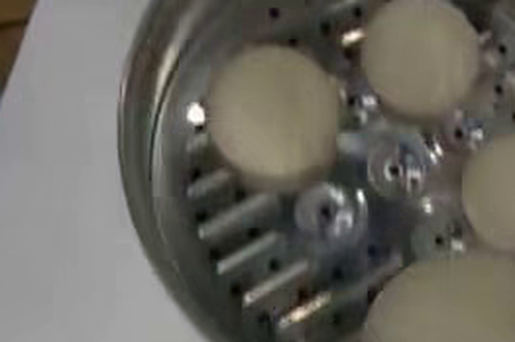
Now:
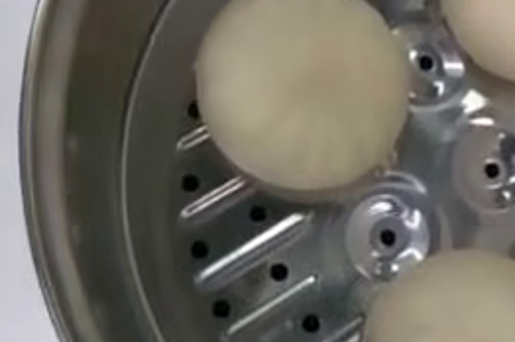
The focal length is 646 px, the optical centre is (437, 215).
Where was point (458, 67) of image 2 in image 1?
[373, 103]
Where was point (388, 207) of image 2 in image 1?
[325, 192]
